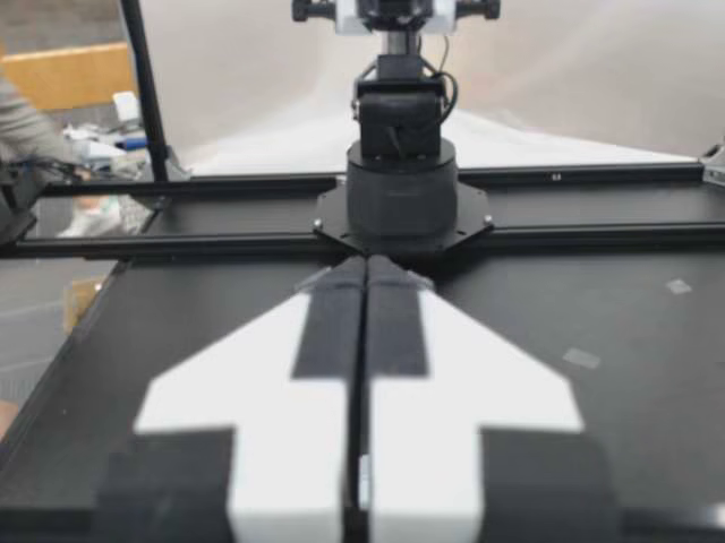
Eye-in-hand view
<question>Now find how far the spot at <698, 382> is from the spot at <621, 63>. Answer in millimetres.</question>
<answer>It's about 567 millimetres.</answer>
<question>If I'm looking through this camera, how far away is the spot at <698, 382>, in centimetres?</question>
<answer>Roughly 59.2 centimetres.</answer>
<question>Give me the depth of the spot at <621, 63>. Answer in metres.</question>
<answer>Its depth is about 0.999 metres.</answer>
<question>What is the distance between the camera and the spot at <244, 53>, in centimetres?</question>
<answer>Around 96.1 centimetres.</answer>
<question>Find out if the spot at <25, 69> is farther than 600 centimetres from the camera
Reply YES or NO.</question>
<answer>NO</answer>
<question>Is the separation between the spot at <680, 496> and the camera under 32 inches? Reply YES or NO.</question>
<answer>YES</answer>
